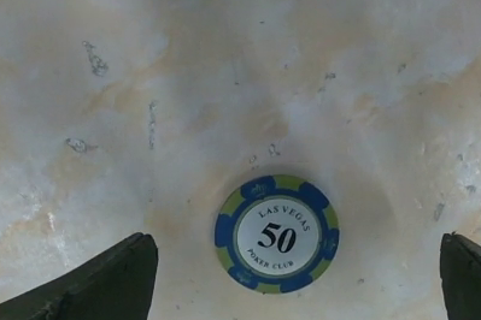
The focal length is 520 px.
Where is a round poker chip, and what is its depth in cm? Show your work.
Position in the image: (275, 230)
Opposite edges: (215, 233), (339, 233)
Span in the image = 339 − 215 = 124 px
Actual span ≈ 4.0 cm
Depth = focal length × actual span ÷ span in the image = 520 × 4.0 ÷ 124 = 16.8 cm
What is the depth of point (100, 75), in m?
0.149
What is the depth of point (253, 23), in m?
0.151
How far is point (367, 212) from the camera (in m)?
0.170
